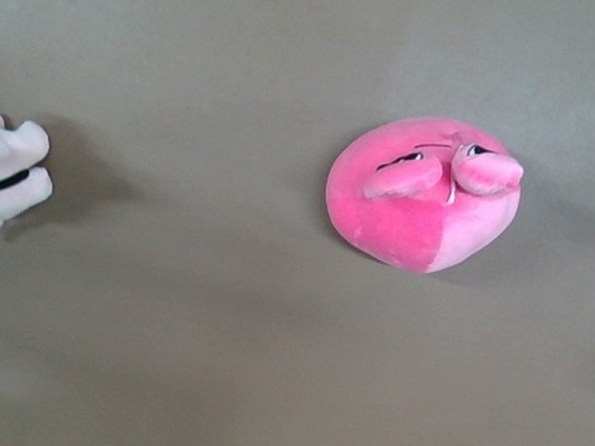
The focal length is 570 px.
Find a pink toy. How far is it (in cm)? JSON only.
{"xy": [422, 189], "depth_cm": 45.7}
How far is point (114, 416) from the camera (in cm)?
73.3
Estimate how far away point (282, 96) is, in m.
0.616
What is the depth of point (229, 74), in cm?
61.5
